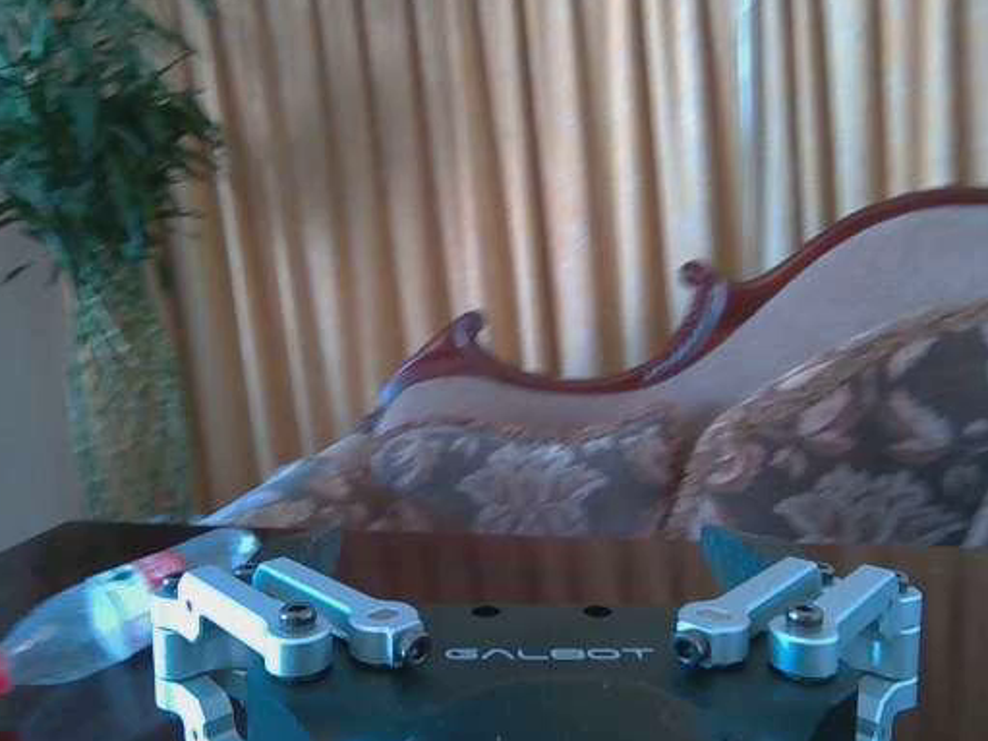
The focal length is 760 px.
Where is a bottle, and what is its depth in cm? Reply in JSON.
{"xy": [93, 625], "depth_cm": 52.3}
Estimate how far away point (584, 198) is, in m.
2.32
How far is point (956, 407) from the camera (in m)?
1.35
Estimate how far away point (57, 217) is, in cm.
200.5
